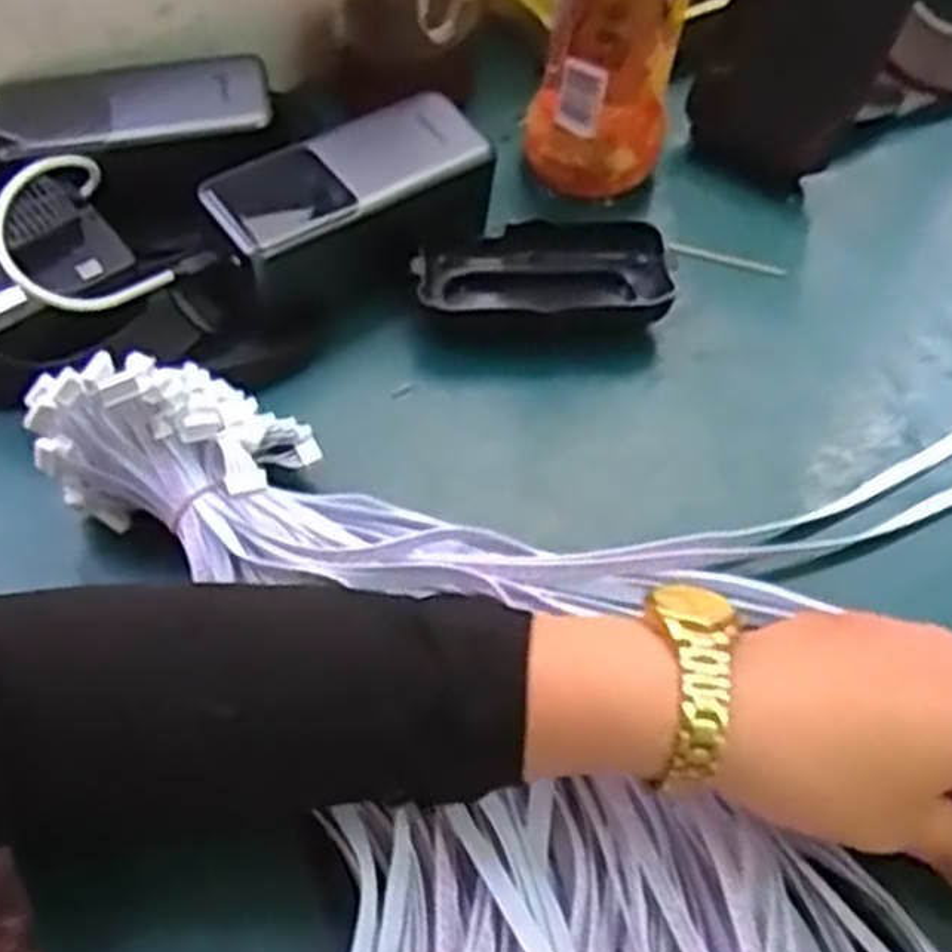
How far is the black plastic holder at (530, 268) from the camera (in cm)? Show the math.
Opposite edges: (416, 280), (672, 274)
True span ≈ 11.4 cm
Span in pixels = √((672 - 416)² + (280 - 274)²) = 256 px
Focal length ≈ 1190 px
Distance = focal length · true span / span in pixels = 1190 · 11.4 / 256 = 53.0 cm
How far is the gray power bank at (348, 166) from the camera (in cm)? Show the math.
Opposite edges: (209, 214), (486, 139)
True span ≈ 12.5 cm
Span in pixels = √((486 - 209)² + (214 - 139)²) = 287 px
Distance = focal length · true span / span in pixels = 1190 · 12.5 / 287 = 51.8 cm
